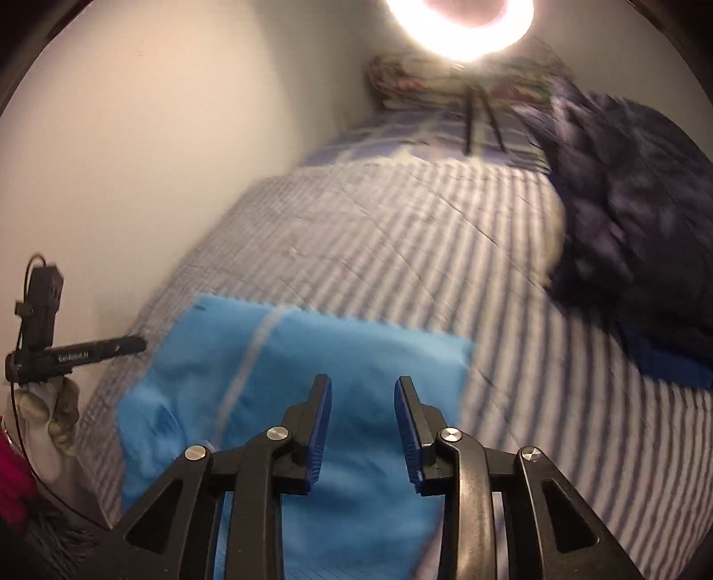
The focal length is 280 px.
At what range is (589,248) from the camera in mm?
183

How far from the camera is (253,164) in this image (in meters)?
0.60

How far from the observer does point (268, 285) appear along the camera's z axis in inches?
13.61

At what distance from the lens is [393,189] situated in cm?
42.6

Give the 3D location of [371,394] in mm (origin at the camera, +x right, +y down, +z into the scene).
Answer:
(12, 64, 186)

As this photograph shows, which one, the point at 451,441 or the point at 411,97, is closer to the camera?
the point at 451,441

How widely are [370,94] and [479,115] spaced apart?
1.596 feet

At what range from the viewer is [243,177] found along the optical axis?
0.59 metres

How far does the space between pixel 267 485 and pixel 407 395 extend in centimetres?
5.9

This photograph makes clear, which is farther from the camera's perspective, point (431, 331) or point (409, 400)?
point (431, 331)

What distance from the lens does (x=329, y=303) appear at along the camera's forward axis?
0.30 metres

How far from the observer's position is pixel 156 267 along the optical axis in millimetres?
466

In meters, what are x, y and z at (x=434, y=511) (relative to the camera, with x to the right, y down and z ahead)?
(0.053, 0.137, 0.138)

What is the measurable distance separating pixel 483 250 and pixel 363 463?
25.4 cm

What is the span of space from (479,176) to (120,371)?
736 mm

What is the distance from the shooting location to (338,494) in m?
0.15

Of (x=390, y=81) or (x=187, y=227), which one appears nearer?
(x=187, y=227)

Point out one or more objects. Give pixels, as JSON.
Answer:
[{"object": "ring light", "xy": [461, 30]}, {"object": "pink sleeve", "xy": [14, 481]}]
